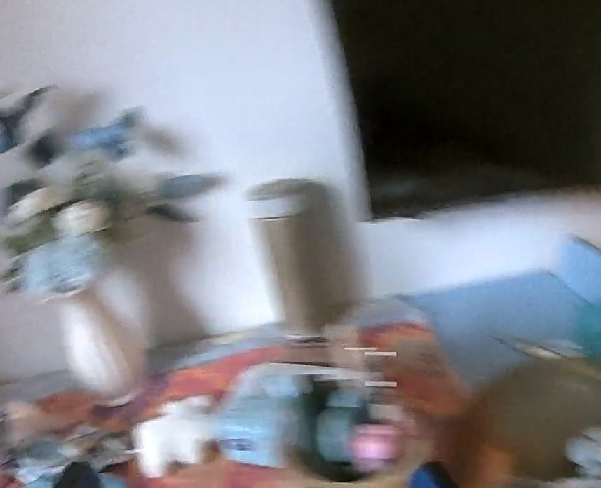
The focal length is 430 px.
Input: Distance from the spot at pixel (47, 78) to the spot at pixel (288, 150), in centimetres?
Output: 32.5 cm
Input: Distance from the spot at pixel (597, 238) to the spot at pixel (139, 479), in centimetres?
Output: 76.9 cm
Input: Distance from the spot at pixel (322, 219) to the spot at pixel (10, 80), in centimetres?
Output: 45.9 cm
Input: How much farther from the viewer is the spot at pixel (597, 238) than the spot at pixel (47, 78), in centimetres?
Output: 16.1 cm
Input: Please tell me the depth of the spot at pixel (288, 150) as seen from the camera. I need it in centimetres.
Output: 53.6 cm
